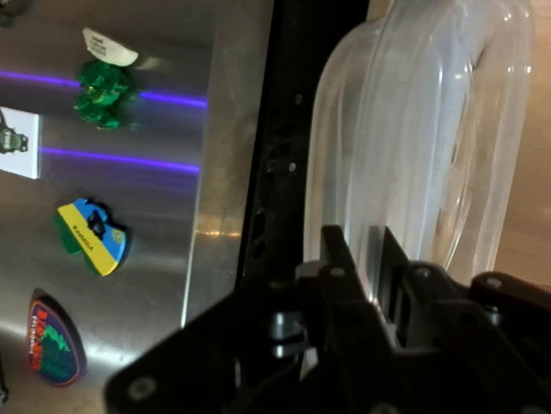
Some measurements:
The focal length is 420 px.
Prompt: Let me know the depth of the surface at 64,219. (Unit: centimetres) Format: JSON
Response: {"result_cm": 33.1}

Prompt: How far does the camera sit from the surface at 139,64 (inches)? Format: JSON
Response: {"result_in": 11.3}

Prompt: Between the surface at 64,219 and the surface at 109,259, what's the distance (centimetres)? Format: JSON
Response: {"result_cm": 5.2}

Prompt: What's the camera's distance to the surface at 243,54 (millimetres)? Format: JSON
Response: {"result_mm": 292}

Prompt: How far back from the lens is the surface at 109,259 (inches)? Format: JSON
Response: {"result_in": 12.5}

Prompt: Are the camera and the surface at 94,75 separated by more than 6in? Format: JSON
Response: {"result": true}

